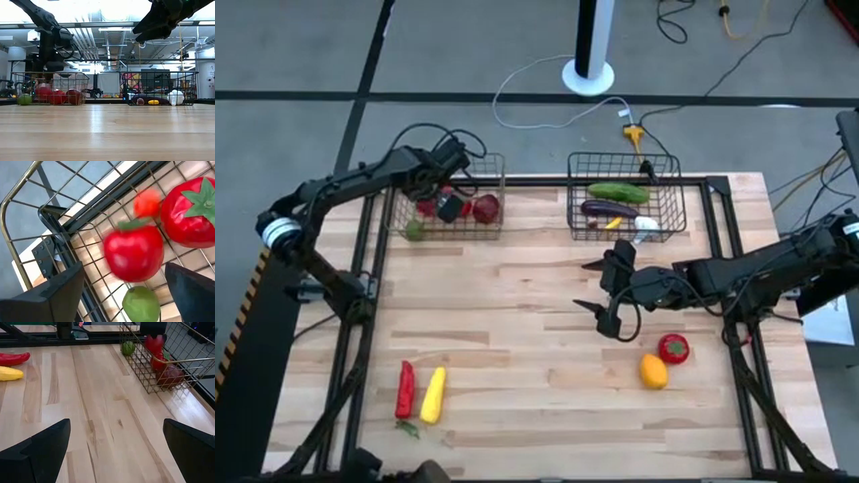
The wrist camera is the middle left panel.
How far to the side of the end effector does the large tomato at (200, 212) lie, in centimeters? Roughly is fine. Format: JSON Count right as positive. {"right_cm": 6}
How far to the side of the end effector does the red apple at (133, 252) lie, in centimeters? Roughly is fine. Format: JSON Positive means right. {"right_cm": 1}
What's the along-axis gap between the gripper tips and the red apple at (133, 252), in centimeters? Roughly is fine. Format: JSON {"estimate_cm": 4}
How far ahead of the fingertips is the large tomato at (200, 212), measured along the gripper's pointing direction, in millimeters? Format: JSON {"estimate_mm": 25}
